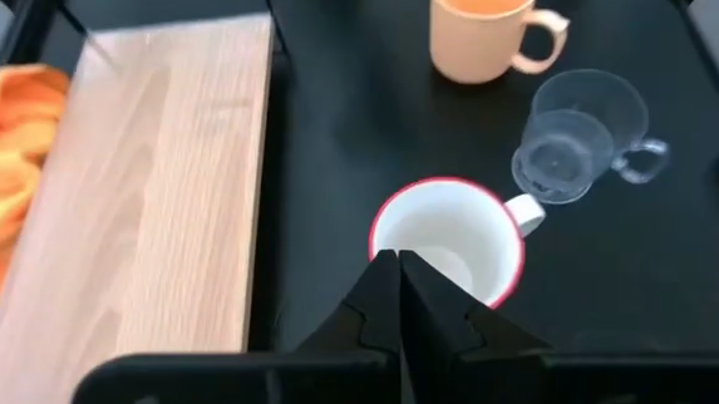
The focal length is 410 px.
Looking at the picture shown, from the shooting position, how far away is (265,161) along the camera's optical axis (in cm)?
35.9

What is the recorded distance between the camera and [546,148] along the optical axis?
28.5cm

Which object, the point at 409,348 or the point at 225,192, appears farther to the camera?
the point at 225,192

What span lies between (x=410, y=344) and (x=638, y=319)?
27.7cm

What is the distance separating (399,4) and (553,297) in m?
0.311

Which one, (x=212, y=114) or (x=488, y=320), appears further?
(x=212, y=114)

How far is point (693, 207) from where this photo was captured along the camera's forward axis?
1.012ft

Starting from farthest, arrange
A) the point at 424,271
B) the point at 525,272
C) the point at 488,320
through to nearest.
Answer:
the point at 525,272, the point at 424,271, the point at 488,320

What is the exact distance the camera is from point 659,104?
1.126 feet

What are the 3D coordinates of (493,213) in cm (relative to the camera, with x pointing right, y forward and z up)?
(7.2, 21.8, -0.6)

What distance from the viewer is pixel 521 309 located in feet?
0.964

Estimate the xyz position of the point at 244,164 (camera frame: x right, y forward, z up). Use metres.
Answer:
(-0.090, 0.317, 0.029)

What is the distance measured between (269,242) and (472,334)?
0.283 metres

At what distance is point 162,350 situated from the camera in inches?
10.71

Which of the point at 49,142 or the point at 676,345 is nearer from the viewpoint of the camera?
the point at 676,345

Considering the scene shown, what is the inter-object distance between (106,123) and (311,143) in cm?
17.5

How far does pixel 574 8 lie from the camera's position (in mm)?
389

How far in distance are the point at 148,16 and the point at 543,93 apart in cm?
41.1

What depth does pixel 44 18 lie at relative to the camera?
0.456 m

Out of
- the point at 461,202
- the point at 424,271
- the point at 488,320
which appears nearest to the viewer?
the point at 488,320

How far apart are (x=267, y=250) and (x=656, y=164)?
1.053ft

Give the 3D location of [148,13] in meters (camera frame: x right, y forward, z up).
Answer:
(-0.231, 0.441, 0.207)

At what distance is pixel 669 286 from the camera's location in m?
0.290
